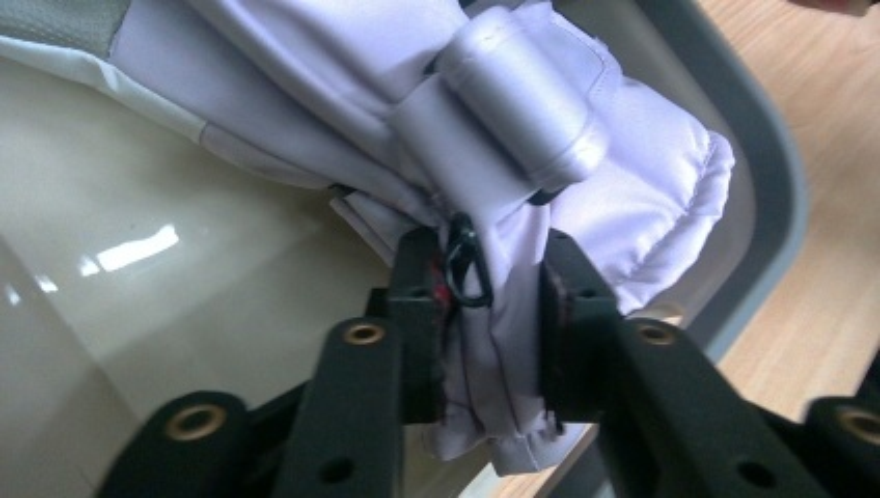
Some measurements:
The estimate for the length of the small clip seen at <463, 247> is 17 mm.
